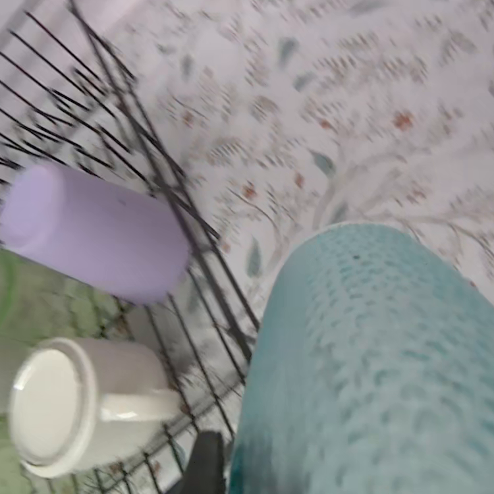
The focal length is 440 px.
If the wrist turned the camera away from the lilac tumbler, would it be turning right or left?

right

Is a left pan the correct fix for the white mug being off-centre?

yes

